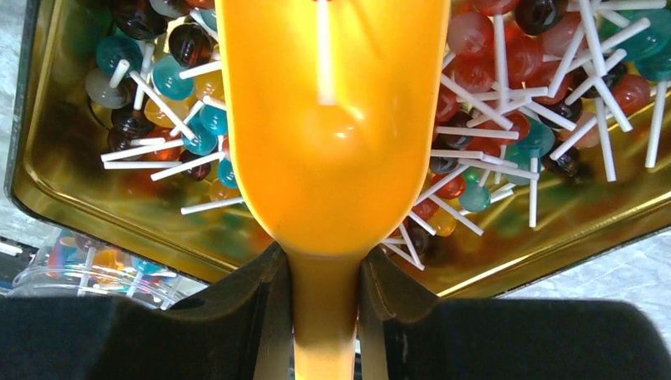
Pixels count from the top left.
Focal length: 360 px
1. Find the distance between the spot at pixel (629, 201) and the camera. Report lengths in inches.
4.9 in
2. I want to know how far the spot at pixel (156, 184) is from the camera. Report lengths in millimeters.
161 mm
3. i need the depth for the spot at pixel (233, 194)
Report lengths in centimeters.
17.2 cm
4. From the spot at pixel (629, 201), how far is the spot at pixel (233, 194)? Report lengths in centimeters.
16.0 cm
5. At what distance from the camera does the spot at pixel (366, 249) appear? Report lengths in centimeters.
11.0 cm
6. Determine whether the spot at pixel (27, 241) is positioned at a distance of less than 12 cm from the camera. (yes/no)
No
